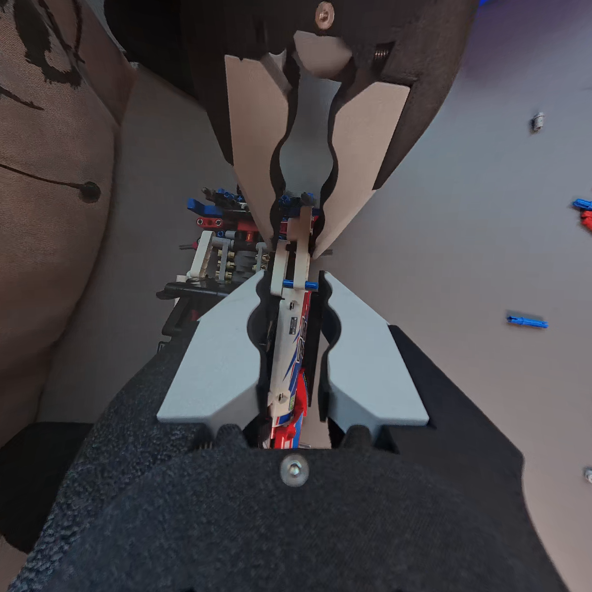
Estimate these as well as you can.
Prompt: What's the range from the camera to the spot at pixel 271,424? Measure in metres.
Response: 0.160

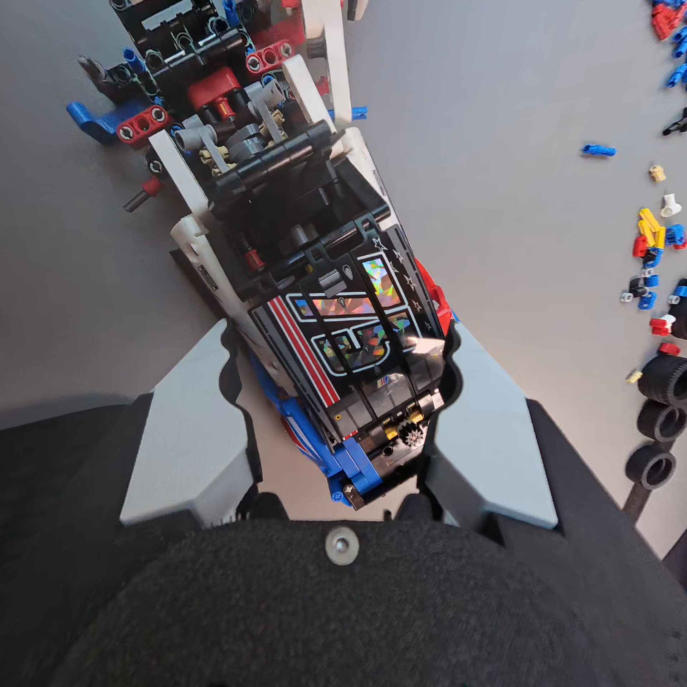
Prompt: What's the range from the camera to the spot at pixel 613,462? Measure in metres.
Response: 0.288

